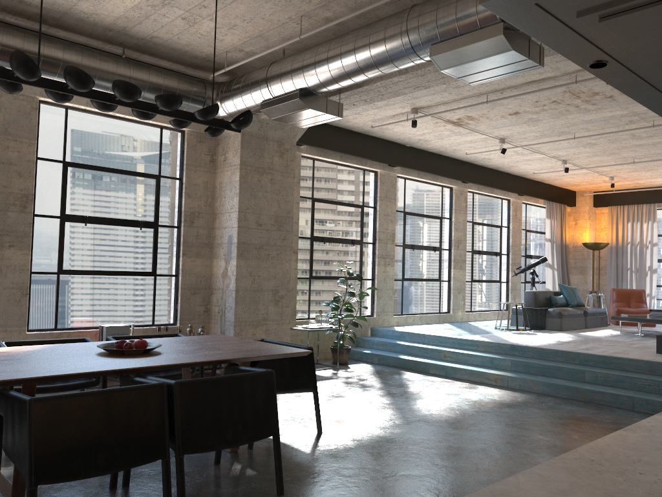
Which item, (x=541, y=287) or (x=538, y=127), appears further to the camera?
(x=541, y=287)

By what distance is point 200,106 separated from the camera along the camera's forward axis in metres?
6.78

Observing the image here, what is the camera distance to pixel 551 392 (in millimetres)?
6690

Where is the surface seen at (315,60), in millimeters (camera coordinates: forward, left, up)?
(5529, 147, 1811)

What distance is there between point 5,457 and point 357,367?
5.09m

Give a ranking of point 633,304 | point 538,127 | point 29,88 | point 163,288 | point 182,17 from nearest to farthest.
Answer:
point 182,17 < point 29,88 < point 163,288 < point 538,127 < point 633,304

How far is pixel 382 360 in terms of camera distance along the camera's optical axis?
339 inches

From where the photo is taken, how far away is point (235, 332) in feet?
23.7

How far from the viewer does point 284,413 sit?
216 inches

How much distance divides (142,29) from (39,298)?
3.08 m

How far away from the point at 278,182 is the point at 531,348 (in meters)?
4.04

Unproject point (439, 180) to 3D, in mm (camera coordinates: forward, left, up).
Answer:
(11069, -2103, 1317)

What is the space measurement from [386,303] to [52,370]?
7280mm

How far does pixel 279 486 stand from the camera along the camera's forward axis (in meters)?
3.48

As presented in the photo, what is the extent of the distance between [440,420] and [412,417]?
276 millimetres

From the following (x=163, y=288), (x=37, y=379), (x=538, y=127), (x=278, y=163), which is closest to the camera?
(x=37, y=379)

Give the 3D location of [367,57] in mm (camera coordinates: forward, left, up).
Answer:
(5086, -324, 1695)

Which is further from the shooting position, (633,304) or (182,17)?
(633,304)

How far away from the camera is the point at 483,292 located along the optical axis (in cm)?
1232

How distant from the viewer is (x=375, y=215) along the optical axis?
32.7 feet

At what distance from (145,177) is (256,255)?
1.68 meters

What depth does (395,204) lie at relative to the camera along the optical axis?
10250 millimetres

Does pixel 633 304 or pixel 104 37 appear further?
pixel 633 304
